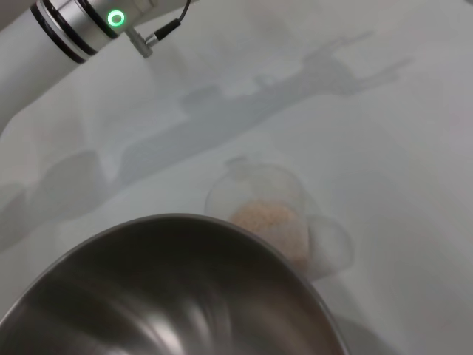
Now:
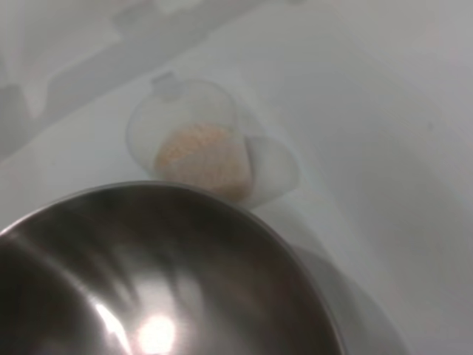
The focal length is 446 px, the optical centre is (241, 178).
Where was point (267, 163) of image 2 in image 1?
[323, 240]
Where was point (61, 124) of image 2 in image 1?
[133, 189]
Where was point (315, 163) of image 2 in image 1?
[369, 244]
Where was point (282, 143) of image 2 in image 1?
[337, 222]
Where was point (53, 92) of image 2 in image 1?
[127, 160]
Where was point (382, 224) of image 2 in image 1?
[434, 309]
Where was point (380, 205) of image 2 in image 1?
[433, 291]
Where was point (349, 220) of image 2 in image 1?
[403, 302]
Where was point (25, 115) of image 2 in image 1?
[100, 179]
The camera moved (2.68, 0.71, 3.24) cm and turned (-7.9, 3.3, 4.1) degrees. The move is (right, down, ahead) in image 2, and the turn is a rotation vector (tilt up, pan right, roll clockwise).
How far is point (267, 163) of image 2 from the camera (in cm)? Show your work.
Same point in image 1: (323, 240)
Lens distortion: small
Corrected for the turn = (323, 240) rotated by (7.9, -3.3, -4.1) degrees = (298, 173)
Disparity in x = 298 - 267 = 31 px
Pixels from centre = 298 - 241 = 57 px
Depth = (focal length · move right - pixels from centre · move ahead) / disparity = (446 · 2.68 - 57 · 3.24) / 31 = (1195.28 - 184.68) / 31 = 1010.6 / 31 = 32.6 cm
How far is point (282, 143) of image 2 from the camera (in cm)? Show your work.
Same point in image 1: (337, 222)
Lens distortion: small
Corrected for the turn = (337, 222) rotated by (7.9, -3.3, -4.1) degrees = (311, 154)
Disparity in x = 311 - 282 = 29 px
Pixels from centre = 311 - 241 = 70 px
Depth = (focal length · move right - pixels from centre · move ahead) / disparity = (446 · 2.68 - 70 · 3.24) / 29 = (1195.28 - 226.8) / 29 = 968.48 / 29 = 33.4 cm
